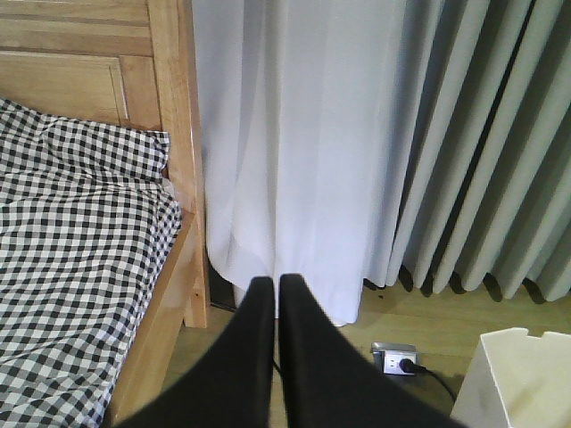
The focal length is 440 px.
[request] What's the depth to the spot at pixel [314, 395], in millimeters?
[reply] Maybe 66 millimeters.
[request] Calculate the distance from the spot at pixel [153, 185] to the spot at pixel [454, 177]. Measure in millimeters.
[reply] About 755 millimeters, straight-line.
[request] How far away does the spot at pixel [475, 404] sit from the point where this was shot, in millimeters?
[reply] Looks like 672 millimeters.
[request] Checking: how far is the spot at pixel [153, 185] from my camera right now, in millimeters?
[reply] 894 millimeters.
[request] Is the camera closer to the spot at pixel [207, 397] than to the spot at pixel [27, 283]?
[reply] yes
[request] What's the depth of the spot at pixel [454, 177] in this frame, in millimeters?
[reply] About 1153 millimeters from the camera.
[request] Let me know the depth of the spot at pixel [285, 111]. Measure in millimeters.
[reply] 924 millimeters from the camera.
